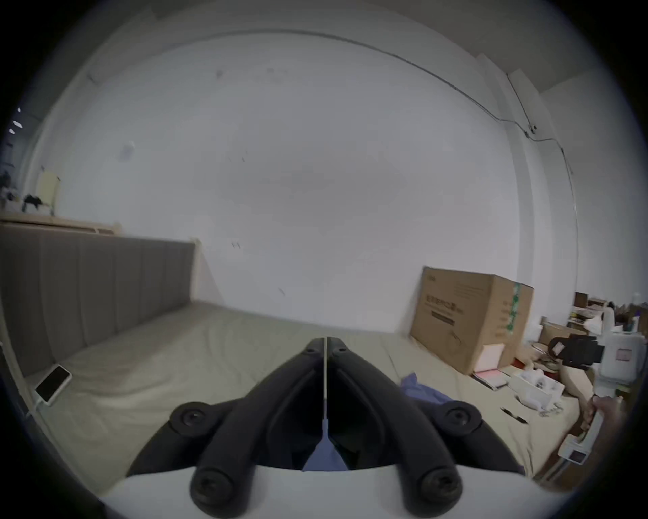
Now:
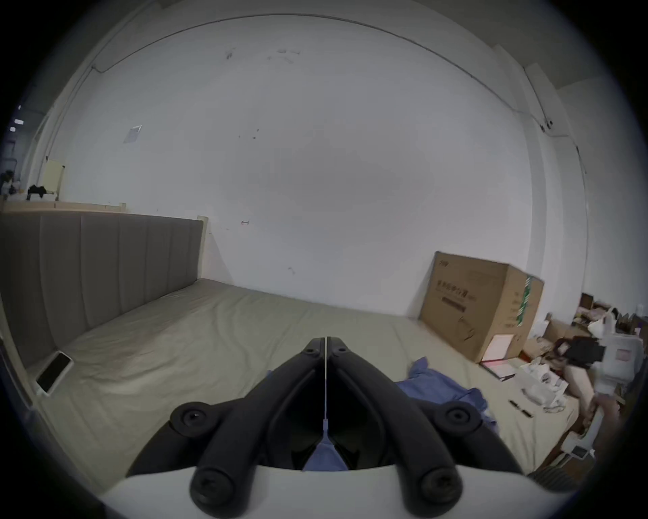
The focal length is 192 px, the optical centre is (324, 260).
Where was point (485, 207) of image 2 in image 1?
[471, 220]
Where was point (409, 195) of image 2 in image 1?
[395, 214]
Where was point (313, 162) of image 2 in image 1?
[301, 185]
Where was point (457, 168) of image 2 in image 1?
[442, 184]
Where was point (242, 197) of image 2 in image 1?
[233, 220]
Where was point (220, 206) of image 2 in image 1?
[212, 229]
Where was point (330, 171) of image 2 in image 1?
[317, 194]
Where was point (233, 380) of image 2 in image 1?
[226, 398]
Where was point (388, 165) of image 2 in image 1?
[374, 186]
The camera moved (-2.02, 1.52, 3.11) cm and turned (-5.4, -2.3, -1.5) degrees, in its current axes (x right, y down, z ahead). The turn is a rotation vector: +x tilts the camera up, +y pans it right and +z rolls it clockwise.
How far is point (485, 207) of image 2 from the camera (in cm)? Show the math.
In image 1: (471, 220)
Lens distortion: too large to triangulate
Depth by eye ≈ 116.7 cm
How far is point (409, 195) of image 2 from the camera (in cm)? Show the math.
In image 1: (395, 214)
Lens distortion: too large to triangulate
Depth by eye ≈ 112.6 cm
